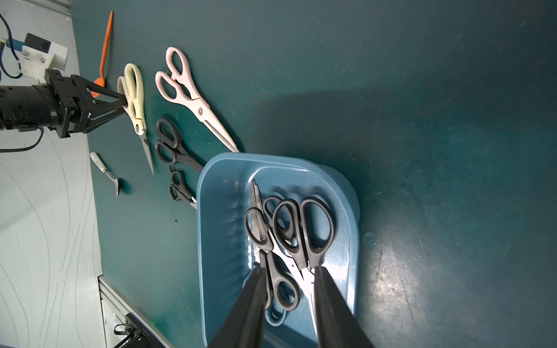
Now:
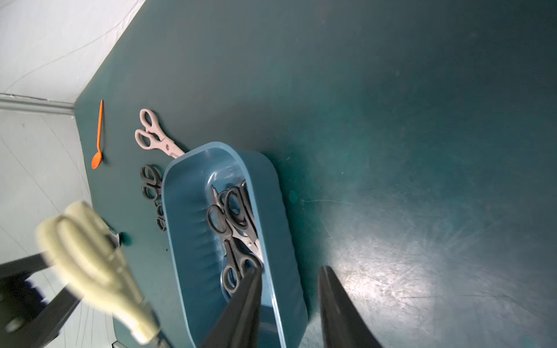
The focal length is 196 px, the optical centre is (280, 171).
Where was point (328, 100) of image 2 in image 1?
[474, 145]
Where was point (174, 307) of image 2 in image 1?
[176, 279]
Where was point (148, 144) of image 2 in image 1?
[172, 96]
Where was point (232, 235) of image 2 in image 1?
[272, 250]
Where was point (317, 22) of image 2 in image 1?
[508, 21]
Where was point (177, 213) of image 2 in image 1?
[212, 209]
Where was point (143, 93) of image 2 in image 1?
[175, 23]
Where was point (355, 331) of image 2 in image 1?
on the gripper
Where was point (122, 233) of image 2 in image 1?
[121, 179]
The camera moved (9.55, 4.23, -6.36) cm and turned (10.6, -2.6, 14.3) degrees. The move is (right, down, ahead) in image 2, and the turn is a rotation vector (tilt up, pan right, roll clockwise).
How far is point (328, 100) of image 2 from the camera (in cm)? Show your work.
In image 1: (474, 145)
Lens distortion: small
Corrected for the turn = (474, 145) rotated by (-10.6, 2.6, -14.3) degrees = (478, 132)
Parallax in x = 478 - 328 = 150 px
Pixels from centre = 478 - 280 = 198 px
Depth = (focal length * move right - pixels from centre * move ahead) / parallax = (196 * 9.55 - 198 * (-6.36)) / 150 = (1871.8 - (-1259.28)) / 150 = 3131.08 / 150 = 20.9 cm
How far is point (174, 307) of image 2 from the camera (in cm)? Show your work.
In image 1: (176, 279)
Lens distortion: small, but non-square pixels can throw off triangulation
Depth: about 40.5 cm
